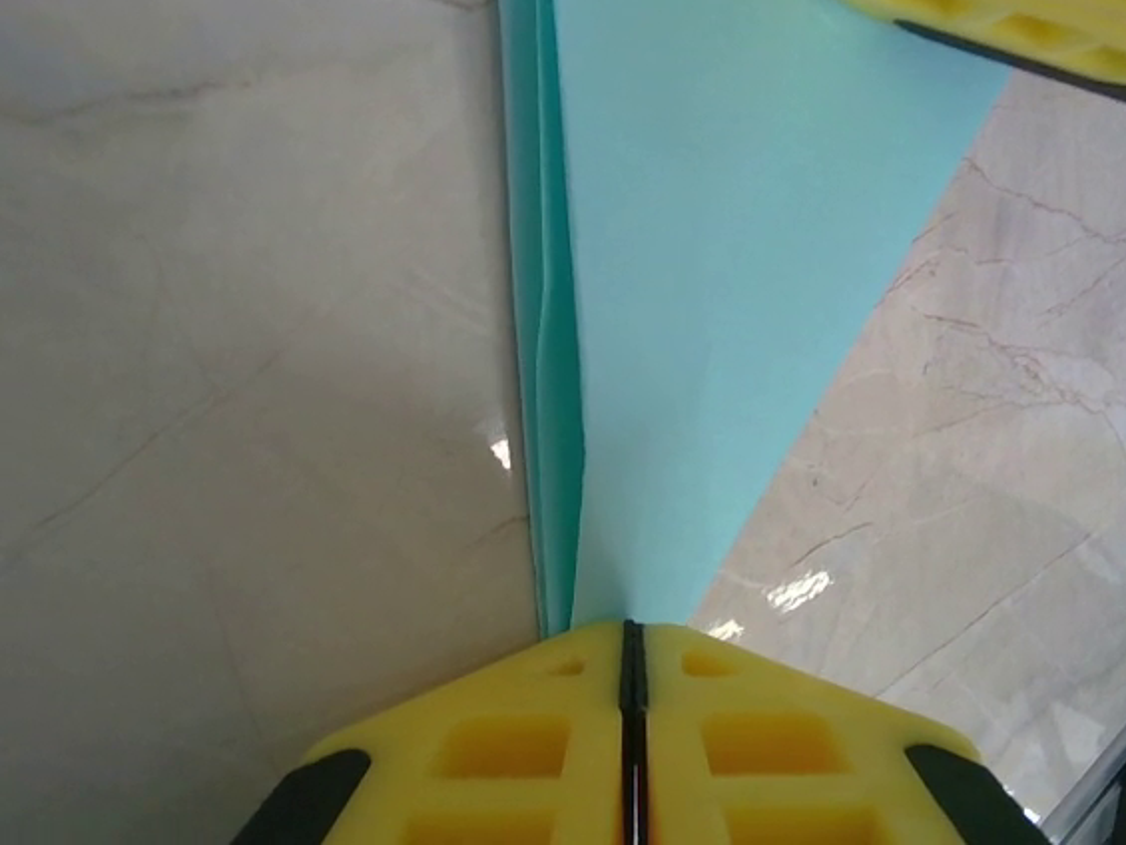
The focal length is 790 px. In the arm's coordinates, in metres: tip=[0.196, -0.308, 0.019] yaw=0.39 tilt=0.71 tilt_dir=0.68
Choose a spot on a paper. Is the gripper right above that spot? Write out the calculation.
Paper: at (738, 248)
Where the gripper would land: (612, 650)
Offset right in the picture ≈ 0.018 m
Offset up in the picture ≈ 0.048 m
Picture right, in the arm's axes = (cos(yaw), sin(yaw)) = (cos(0.39), sin(0.39)) = (0.925, 0.380)
Picture up, in the arm's axes = (-sin(yaw), cos(yaw)) = (-0.380, 0.925)
Move = offset right · picture right + offset up · picture up = 0.018 · (0.925, 0.380) + 0.048 · (-0.380, 0.925) = (-0.002, 0.051) m
Goal = tip + move = (0.196, -0.308) + (-0.002, 0.051) = (0.194, -0.257) m
Distance to move = √((-0.002)² + 0.051²) = 0.051 m
Lined up (within 0.02 m)? 0.051 ≥ 0.02, so no
